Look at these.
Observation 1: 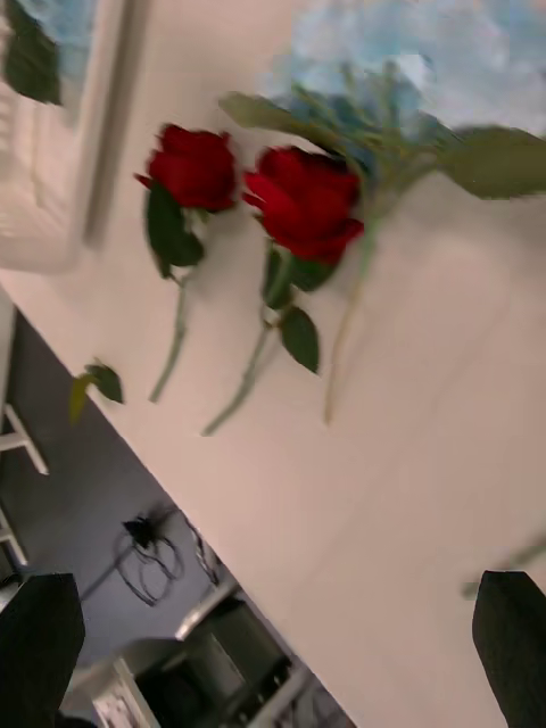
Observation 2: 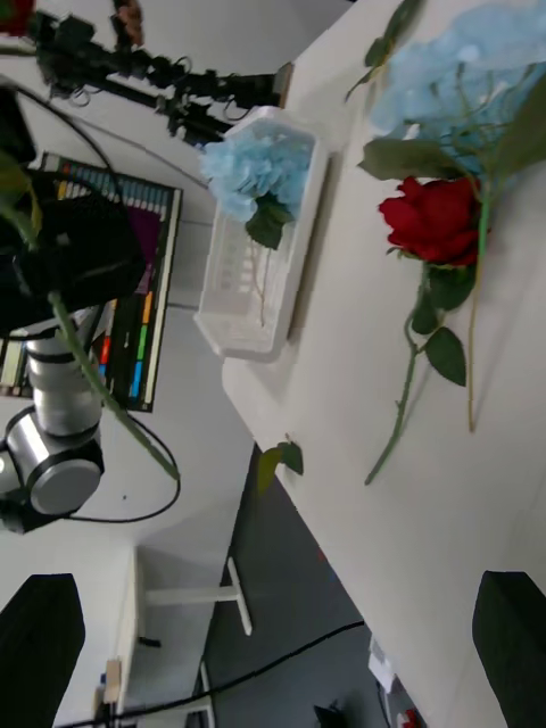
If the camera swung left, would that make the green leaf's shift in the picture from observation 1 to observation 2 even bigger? yes
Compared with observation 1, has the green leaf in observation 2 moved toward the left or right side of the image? right
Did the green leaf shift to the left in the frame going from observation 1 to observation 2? no
